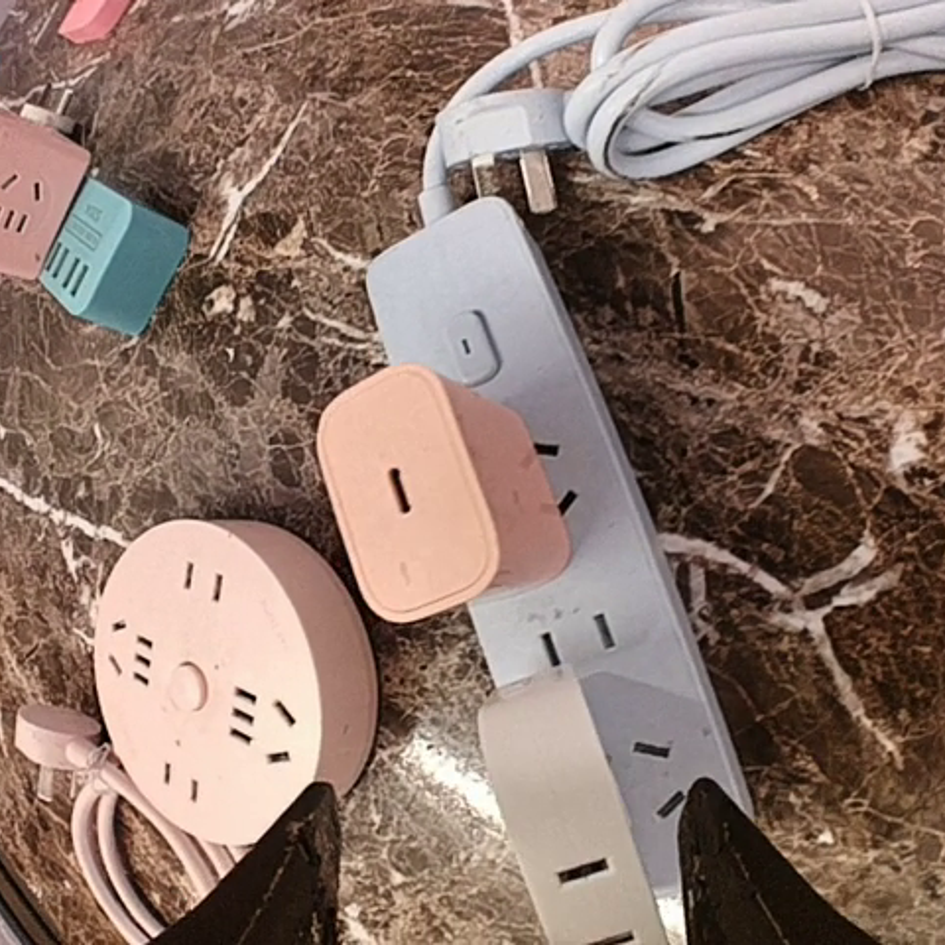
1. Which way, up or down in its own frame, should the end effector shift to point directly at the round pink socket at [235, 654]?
Down
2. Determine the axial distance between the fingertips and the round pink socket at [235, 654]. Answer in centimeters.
7.2 cm
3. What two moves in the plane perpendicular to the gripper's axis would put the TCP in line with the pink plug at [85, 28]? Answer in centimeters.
Left 25.4 cm / up 20.4 cm
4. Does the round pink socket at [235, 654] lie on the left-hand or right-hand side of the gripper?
Left
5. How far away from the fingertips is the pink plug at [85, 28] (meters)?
0.450 m
